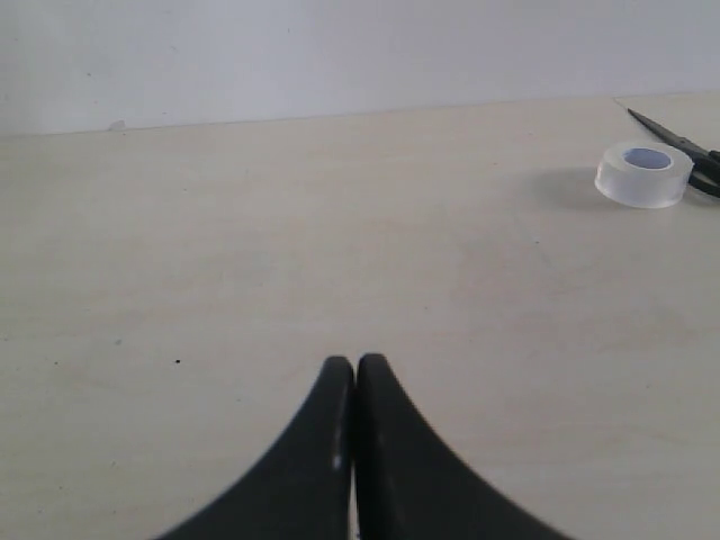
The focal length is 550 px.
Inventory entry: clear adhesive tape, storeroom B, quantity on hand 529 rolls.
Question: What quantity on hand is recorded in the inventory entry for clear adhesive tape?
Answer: 529 rolls

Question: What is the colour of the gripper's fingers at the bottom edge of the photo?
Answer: Black

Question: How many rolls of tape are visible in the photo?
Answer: There is one roll of tape visible.

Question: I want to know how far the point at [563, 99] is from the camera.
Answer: Approximately 697 mm

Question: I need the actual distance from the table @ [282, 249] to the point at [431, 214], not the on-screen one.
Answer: Approximately 136 mm

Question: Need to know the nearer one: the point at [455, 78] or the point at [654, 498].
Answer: The point at [654, 498]

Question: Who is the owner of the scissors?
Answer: The photo cannot show this.

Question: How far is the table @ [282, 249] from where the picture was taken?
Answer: Approximately 460 mm

